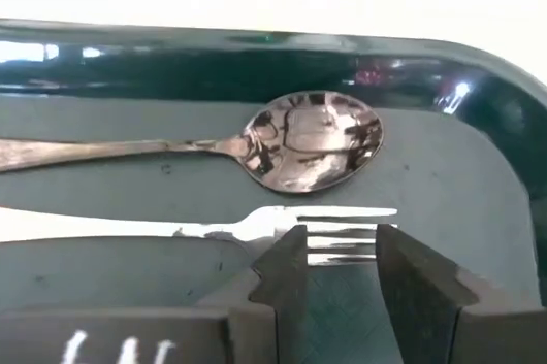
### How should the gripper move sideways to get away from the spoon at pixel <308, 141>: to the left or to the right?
right

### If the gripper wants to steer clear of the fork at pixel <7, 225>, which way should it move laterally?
right

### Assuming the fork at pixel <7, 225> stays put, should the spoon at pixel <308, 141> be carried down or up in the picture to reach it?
down

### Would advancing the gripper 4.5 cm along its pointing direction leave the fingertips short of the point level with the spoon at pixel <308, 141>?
no

